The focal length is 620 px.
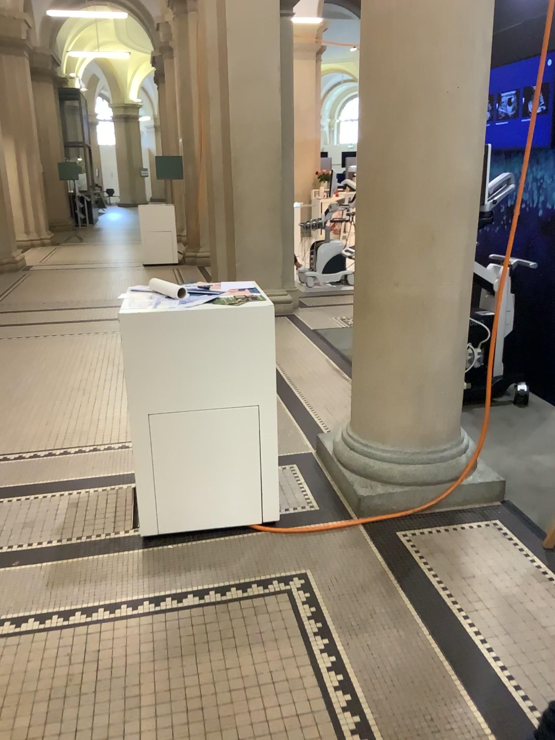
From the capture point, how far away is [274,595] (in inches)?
89.6

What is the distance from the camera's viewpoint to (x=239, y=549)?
2.56 m

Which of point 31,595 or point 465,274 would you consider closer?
point 31,595

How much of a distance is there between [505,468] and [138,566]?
1913 mm

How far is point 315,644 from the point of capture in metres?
2.04

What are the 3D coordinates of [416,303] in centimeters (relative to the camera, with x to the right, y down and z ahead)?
(59, -27, 264)

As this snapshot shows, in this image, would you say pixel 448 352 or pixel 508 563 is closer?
pixel 508 563

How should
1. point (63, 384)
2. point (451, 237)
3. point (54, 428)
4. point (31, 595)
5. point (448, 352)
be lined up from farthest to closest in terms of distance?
1. point (63, 384)
2. point (54, 428)
3. point (448, 352)
4. point (451, 237)
5. point (31, 595)

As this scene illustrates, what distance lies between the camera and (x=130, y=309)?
2400mm

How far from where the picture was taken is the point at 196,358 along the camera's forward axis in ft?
8.00

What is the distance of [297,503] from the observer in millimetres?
2895

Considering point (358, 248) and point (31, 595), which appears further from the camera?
point (358, 248)

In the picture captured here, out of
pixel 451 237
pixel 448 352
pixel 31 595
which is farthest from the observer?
pixel 448 352

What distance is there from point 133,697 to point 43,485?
1519mm

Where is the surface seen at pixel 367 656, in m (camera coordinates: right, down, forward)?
(0.28, 0.93, 1.99)

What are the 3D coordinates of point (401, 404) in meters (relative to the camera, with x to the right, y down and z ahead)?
(0.56, 0.17, 2.80)

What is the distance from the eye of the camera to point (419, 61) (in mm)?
2371

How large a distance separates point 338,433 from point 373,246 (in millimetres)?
950

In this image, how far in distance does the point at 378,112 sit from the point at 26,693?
2.42 m

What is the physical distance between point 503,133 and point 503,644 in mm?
1946

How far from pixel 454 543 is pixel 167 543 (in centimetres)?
120

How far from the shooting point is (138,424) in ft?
8.10

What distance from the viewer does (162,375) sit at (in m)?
2.43
